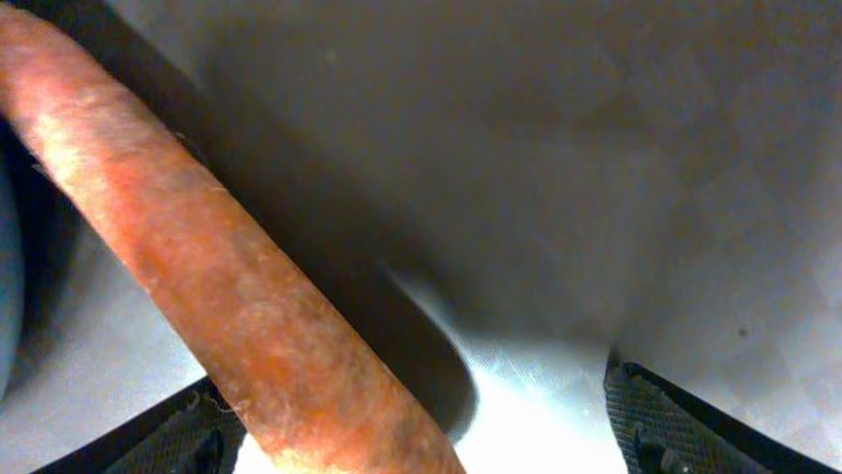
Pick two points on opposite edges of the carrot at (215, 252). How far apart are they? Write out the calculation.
Physical size ≈ 2.2 cm
Endpoints: (157, 305), (252, 220)
Size in the image = √((252 − 157)² + (305 − 220)²) = 127 px
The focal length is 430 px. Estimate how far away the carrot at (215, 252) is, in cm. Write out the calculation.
Depth = focal length × physical size / size in the image = 430 × 2.2 / 127 = 7.4 cm
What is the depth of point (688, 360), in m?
0.09
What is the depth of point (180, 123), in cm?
8.8
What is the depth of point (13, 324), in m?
0.09
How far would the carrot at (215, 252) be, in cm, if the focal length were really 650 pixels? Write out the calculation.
Depth = focal length × physical size / size in the image = 650 × 2.2 / 127 = 11.3 cm
